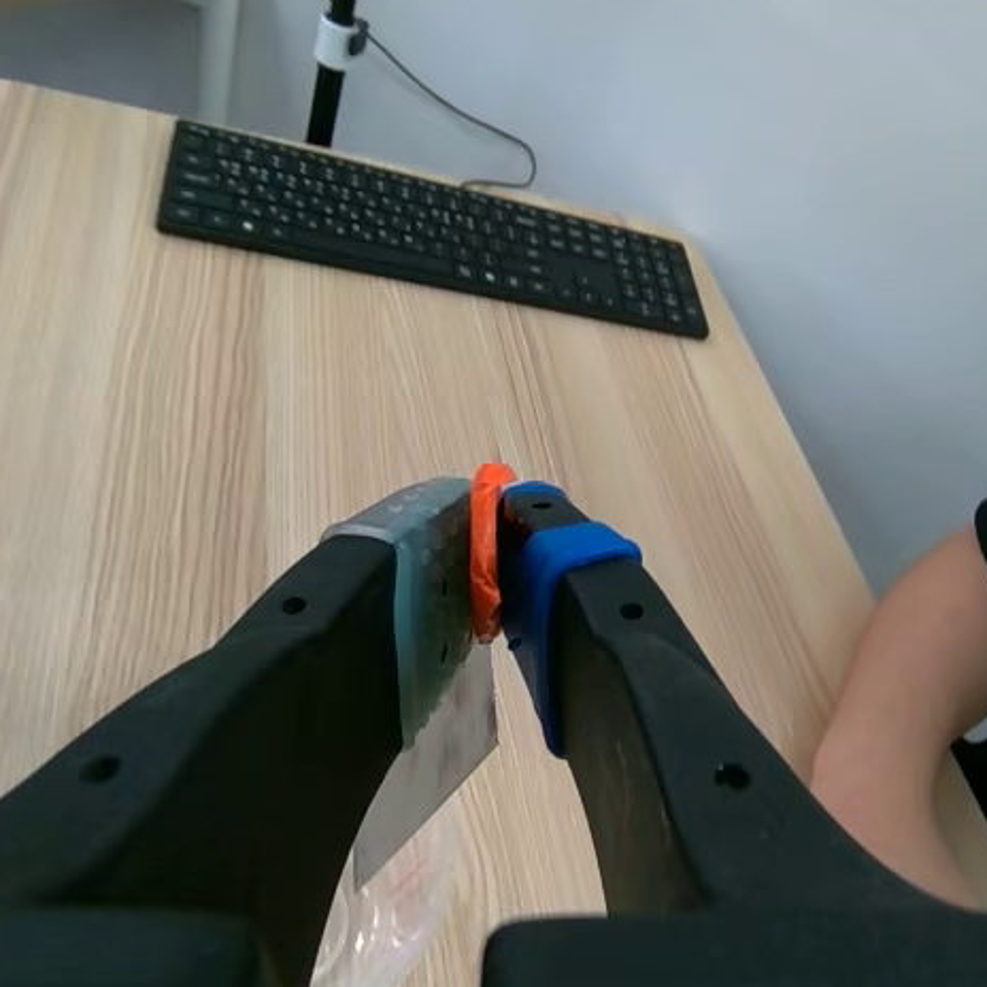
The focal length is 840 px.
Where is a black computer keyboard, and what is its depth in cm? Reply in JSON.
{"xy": [241, 190], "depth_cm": 57.0}
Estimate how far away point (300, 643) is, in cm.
8.1
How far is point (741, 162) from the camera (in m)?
0.728
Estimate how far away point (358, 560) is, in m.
0.097
